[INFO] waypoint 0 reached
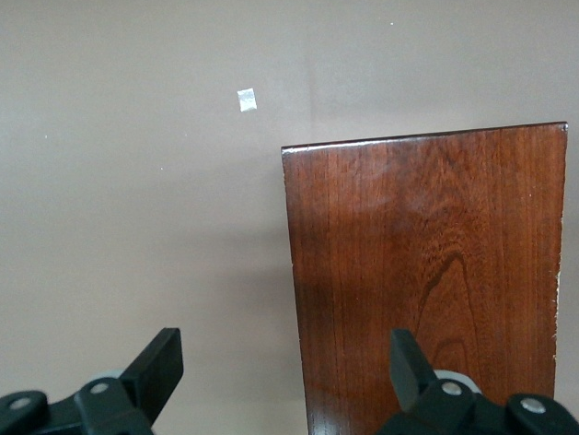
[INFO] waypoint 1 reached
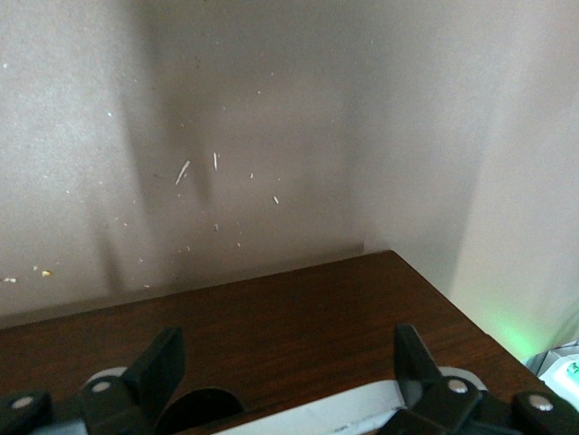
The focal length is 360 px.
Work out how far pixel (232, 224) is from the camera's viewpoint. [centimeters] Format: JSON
{"estimate_cm": 24.6}
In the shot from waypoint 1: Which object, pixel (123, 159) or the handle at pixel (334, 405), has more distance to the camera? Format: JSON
{"estimate": "pixel (123, 159)"}
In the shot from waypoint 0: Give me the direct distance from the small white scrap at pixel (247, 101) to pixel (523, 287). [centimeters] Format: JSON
{"estimate_cm": 41.4}
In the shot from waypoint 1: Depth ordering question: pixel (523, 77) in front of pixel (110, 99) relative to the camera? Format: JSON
{"estimate": false}
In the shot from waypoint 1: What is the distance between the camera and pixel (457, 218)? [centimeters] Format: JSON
{"estimate_cm": 31.6}
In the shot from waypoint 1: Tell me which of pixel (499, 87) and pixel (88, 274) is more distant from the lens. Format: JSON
{"estimate": "pixel (499, 87)"}
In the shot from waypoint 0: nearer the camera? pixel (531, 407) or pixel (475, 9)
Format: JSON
{"estimate": "pixel (531, 407)"}
